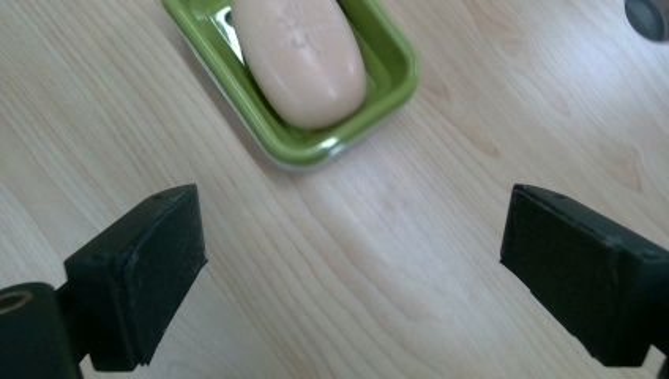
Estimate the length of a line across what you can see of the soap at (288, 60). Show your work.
True size ~ 5.6 cm
Edge pixels: (252, 72), (355, 38)
Apparent size = sqrt((355 - 252)**2 + (72 - 38)**2) = 108 px
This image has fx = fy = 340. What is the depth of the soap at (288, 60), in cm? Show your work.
Depth = focal length * true size / apparent size = 340 * 5.6 / 108 = 17.6 cm
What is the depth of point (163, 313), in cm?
7.2
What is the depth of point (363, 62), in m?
0.198
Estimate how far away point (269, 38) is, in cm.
16.9
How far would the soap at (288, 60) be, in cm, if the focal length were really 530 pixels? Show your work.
Depth = focal length * true size / apparent size = 530 * 5.6 / 108 = 27.5 cm
